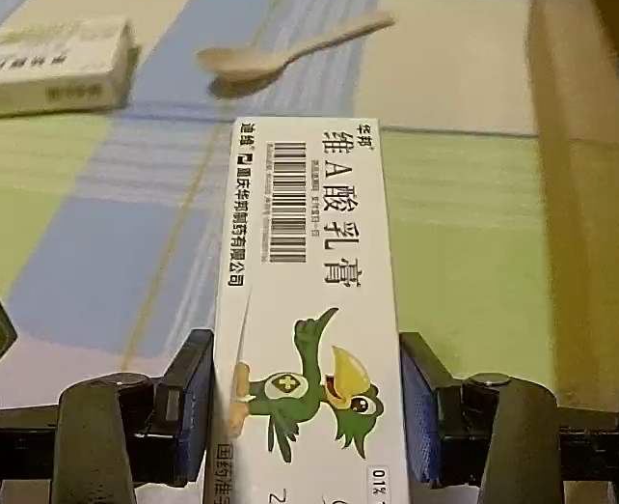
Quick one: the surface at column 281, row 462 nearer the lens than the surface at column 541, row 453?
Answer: No
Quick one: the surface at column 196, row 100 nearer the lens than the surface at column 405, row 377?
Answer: No
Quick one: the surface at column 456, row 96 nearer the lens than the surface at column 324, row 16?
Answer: Yes
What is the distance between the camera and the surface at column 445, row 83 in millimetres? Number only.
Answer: 432
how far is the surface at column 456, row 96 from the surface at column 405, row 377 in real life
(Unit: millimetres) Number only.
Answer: 324
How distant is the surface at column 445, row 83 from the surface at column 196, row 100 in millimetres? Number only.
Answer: 153
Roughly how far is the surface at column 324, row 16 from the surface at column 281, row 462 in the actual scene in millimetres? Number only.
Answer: 424
